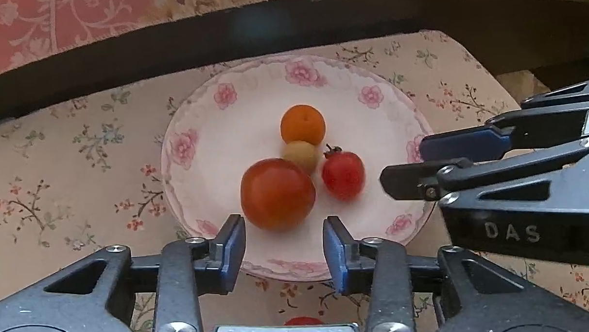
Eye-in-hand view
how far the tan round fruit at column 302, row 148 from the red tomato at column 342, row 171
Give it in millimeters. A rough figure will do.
Close to 38mm.

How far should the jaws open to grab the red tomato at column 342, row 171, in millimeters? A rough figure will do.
27mm, roughly.

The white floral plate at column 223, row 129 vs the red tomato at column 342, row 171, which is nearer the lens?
The red tomato, I think.

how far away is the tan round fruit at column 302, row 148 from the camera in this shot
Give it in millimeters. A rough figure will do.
247mm, roughly.

